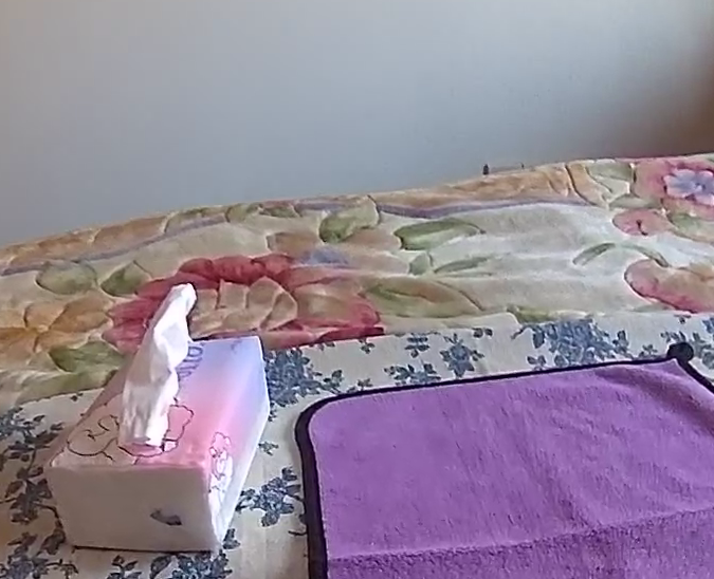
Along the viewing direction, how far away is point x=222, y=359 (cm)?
47 centimeters.
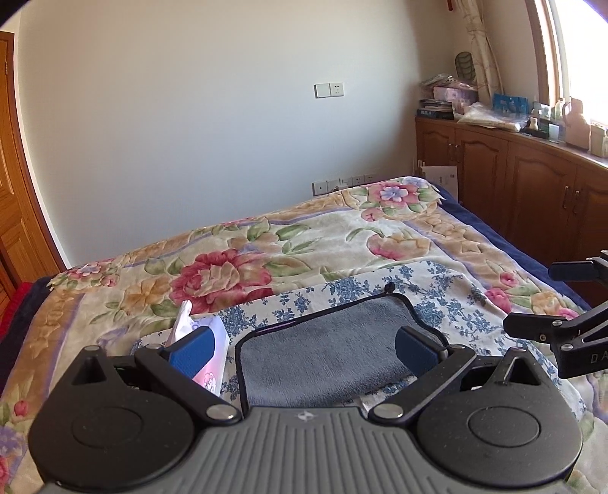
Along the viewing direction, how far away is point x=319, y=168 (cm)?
163 centimeters.
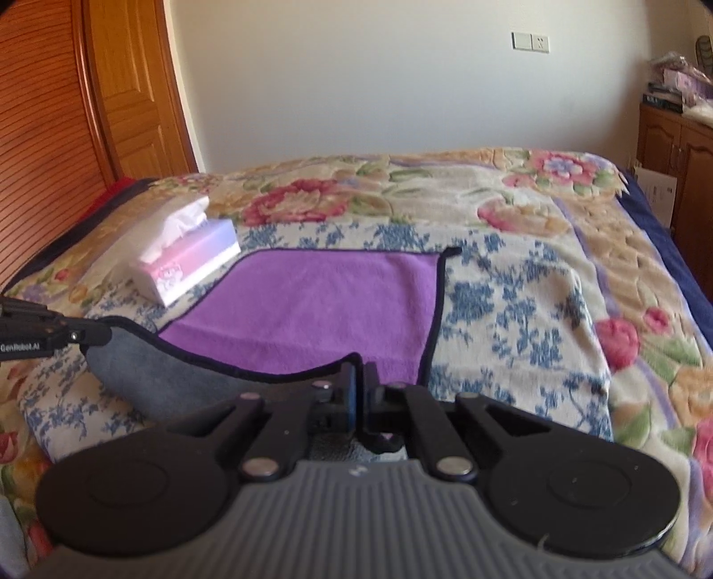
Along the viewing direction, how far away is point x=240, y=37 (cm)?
129 centimeters.
